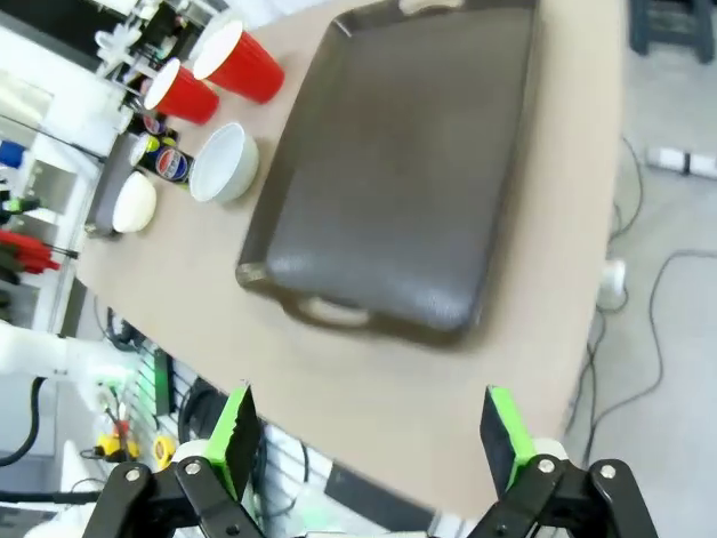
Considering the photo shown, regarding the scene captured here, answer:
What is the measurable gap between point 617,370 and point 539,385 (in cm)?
88.6

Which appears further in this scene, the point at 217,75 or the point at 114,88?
the point at 114,88

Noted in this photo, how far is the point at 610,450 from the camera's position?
0.871 m

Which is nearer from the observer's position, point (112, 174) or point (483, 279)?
point (483, 279)

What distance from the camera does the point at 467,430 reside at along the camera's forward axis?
0.285m

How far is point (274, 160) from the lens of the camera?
0.462m

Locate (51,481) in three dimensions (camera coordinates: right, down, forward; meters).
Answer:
(-3.584, 2.450, 3.384)

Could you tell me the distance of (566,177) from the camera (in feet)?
0.948

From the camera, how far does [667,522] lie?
69.9cm

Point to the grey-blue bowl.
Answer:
[224, 163]

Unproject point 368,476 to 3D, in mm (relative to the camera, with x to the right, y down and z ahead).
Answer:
(8, 176, 319)

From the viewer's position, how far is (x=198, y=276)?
0.544m

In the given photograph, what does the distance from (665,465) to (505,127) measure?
101.5 centimetres

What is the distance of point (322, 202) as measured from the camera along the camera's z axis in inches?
16.94

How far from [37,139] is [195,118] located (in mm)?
3897

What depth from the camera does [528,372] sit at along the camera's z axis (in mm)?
271

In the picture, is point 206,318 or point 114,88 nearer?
point 206,318

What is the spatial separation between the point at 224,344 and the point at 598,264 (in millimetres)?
406
